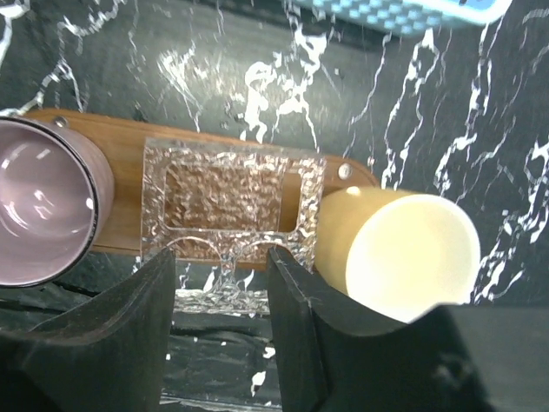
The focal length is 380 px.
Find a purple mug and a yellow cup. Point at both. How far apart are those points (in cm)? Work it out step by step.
Purple mug: pixel (7, 195), depth ≈ 25.6 cm
Yellow cup: pixel (398, 237), depth ≈ 21.7 cm
Offset in the image plane ≈ 25.1 cm
Depth offset = 25.6 − 21.7 = 3.9 cm
Total distance = √(offset in the image plane² + depth offset²) = √(25.1² + 3.9²) = 25.4 cm
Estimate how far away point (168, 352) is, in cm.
34.4
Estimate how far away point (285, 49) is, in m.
0.301
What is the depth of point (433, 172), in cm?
34.0
